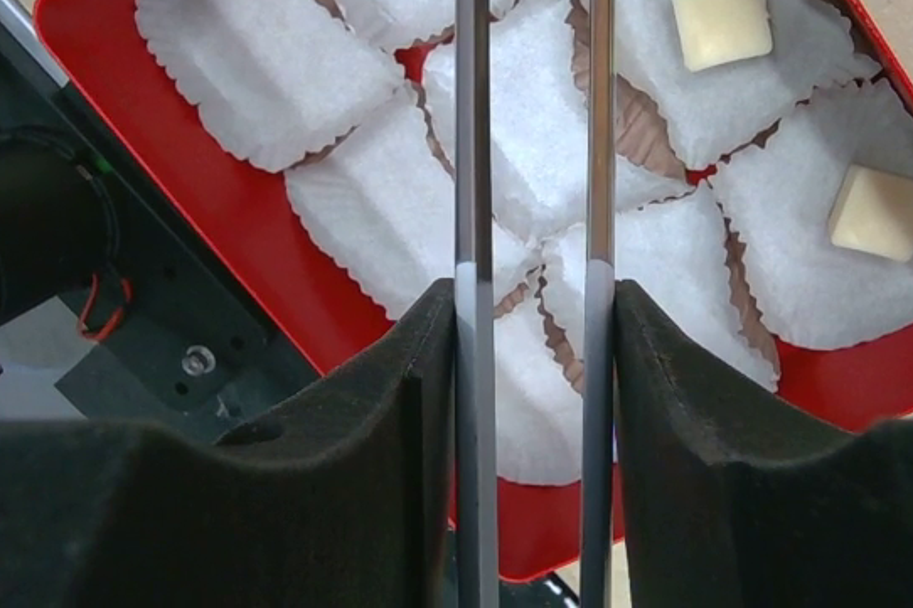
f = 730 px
- Relative to the gripper, how far over to the left or right is the red box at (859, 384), in centimeters? Just the number. Positive means right.
= 10.4
- Distance from the jaw tips to the red box along the approach axis, in centimeters? Just the number.
= 2.3
